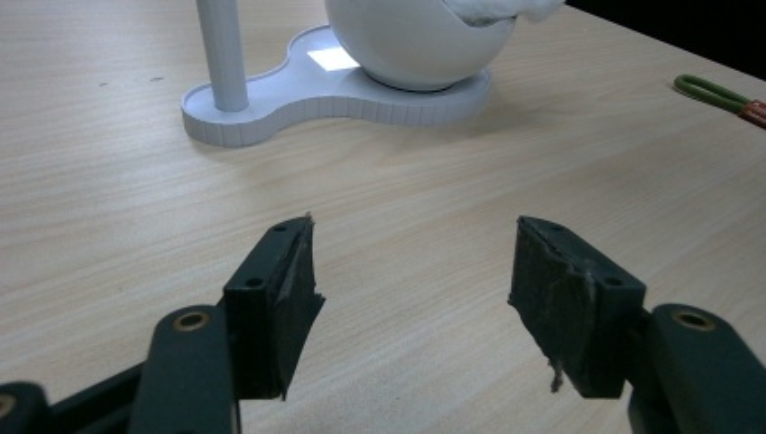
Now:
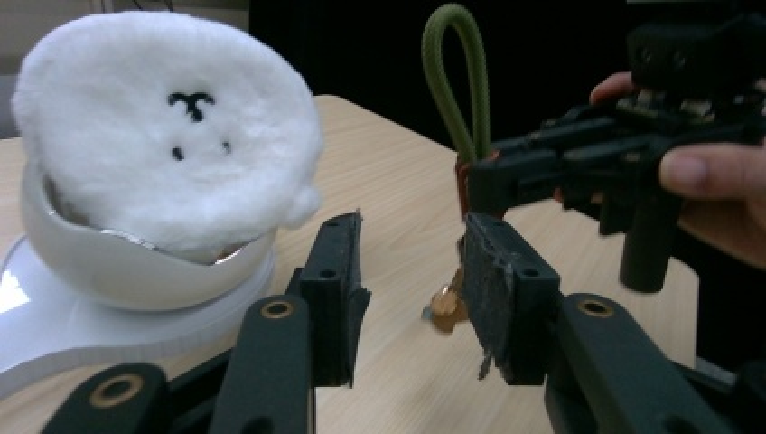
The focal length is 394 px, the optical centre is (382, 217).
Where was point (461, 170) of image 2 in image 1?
moved
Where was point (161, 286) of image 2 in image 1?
[428, 38]
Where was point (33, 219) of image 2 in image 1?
out of view
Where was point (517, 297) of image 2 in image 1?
on the gripper
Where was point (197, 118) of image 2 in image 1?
out of view
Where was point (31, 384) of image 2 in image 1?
[317, 117]
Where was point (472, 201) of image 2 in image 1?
moved
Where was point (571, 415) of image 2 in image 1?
on the gripper
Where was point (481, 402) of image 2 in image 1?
[702, 218]
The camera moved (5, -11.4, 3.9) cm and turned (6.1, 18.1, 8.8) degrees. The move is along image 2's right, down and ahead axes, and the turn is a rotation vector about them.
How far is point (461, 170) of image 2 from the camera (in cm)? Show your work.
Same point in image 1: it moved, so can't triangulate
Estimated depth ≈ 18.6 cm
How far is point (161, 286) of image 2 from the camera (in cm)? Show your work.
Same point in image 1: (428, 38)
Lens distortion: small
Corrected for the turn = (428, 38) rotated by (-6.1, -18.1, -8.8) degrees = (279, 88)
Parallax in y = 88 - 286 = -198 px
Pixels from centre = 88 - 217 = -129 px
Depth = (focal length × move down - pixels from centre × move ahead) / parallax = (394 × (-11.4) - (-129) × 3.9) / (-198) = (-4491.6 - (-503.1)) / (-198) = -3988.5 / (-198) = 20.1 cm
